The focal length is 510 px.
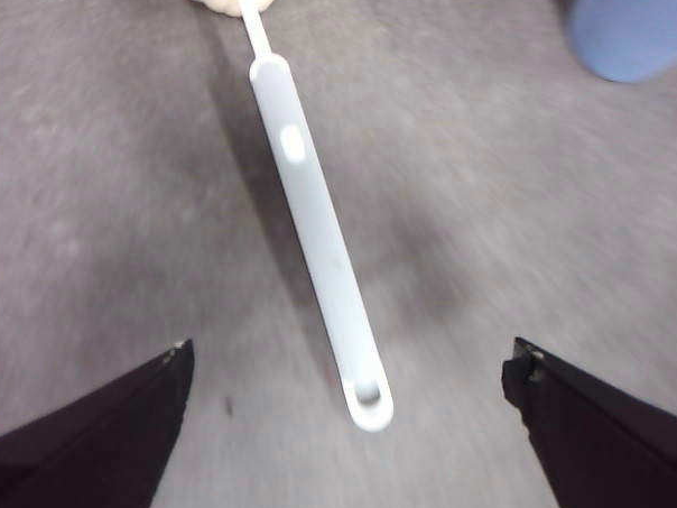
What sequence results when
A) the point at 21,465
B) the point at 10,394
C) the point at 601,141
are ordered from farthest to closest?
the point at 601,141 > the point at 10,394 > the point at 21,465

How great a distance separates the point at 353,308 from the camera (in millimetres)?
222

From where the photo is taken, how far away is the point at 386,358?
232 millimetres

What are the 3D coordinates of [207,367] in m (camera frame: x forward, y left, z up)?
(0.223, 0.057, -0.049)

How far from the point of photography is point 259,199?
9.60 inches

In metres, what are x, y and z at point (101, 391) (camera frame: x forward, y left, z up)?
(0.103, 0.047, -0.027)

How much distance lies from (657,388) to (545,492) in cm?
7.6

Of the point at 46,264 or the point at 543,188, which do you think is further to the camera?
the point at 543,188

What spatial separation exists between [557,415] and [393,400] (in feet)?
0.42

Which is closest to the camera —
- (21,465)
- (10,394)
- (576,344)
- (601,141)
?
(21,465)

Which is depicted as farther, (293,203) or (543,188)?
(543,188)

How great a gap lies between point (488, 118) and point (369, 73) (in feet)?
0.22

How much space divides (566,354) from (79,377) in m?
0.22

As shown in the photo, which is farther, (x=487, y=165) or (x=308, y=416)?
(x=487, y=165)

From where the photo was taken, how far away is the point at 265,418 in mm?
221

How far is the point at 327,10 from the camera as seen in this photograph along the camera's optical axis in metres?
0.28

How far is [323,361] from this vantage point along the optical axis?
22.9 cm

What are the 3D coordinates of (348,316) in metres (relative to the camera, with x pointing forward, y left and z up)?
(0.222, -0.004, -0.028)

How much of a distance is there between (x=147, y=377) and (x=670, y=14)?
255 mm

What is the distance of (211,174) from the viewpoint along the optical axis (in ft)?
0.80

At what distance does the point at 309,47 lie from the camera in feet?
0.88

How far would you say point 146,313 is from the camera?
0.741ft

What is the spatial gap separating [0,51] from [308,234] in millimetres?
175
